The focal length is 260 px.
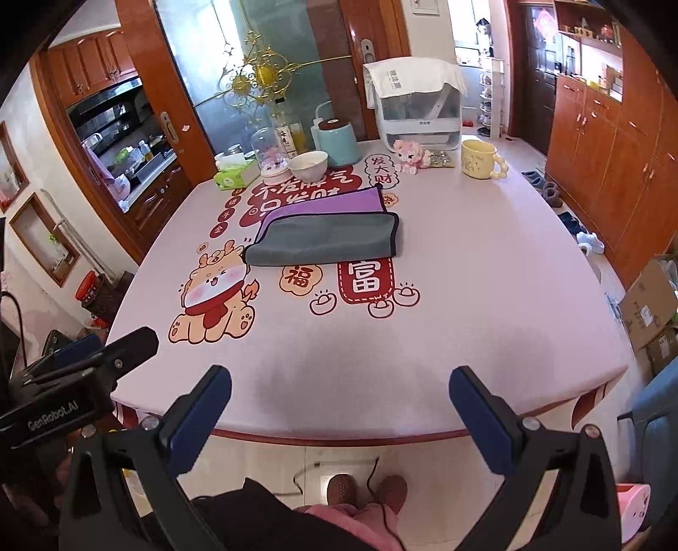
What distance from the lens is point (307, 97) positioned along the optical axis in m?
0.71

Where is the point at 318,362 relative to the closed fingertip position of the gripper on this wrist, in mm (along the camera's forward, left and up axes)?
(230, 31, -64)

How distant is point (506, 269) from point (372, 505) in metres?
0.83

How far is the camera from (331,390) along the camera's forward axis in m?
0.33

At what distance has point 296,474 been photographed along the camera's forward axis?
865 millimetres

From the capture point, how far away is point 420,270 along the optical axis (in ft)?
1.38

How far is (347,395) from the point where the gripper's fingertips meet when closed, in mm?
218

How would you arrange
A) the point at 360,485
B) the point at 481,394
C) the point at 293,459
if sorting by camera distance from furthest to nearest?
the point at 293,459 → the point at 360,485 → the point at 481,394

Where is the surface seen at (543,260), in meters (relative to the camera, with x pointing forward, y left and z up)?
(0.377, -0.385, 0.060)

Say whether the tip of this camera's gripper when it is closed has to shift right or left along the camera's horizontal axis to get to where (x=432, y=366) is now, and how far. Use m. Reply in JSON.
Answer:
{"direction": "right", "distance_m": 0.123}

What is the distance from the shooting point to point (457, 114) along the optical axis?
57.4 cm

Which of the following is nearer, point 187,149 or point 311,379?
point 311,379

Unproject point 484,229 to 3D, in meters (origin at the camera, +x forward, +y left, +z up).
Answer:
(0.451, -0.289, 0.125)

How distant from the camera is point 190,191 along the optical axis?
1816 millimetres

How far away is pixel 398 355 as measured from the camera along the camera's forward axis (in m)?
0.34

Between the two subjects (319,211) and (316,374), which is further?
(319,211)

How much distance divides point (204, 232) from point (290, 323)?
44.3 centimetres

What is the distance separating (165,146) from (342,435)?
247.9cm

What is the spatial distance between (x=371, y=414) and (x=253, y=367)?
192 mm

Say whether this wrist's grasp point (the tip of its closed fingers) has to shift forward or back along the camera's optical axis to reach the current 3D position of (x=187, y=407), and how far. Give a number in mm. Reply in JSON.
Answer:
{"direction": "back", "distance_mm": 53}

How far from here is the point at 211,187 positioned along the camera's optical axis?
0.85 metres

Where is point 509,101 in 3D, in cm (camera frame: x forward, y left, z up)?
(195.5, -203.9, 227.3)

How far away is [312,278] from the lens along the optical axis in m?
0.46

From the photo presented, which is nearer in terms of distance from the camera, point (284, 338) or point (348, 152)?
point (284, 338)

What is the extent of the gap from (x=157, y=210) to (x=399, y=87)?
1740 mm

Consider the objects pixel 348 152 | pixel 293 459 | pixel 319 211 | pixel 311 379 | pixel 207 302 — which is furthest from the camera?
pixel 293 459

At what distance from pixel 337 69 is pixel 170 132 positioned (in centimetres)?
71.4
